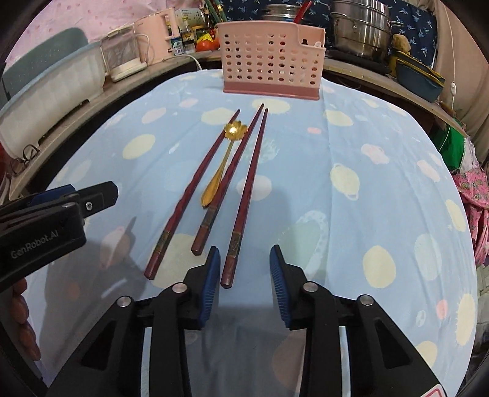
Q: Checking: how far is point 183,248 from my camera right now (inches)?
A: Approximately 5.3in.
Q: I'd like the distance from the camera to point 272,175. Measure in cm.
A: I'd say 17.5cm.
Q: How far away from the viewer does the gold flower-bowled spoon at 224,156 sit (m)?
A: I'd estimate 0.194m.
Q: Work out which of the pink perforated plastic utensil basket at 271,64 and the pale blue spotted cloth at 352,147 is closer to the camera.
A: The pale blue spotted cloth is the nearer one.
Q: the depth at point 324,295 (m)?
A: It's 0.069m away.
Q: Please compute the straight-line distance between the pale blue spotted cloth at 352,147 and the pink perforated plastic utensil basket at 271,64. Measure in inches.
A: roughly 8.0in
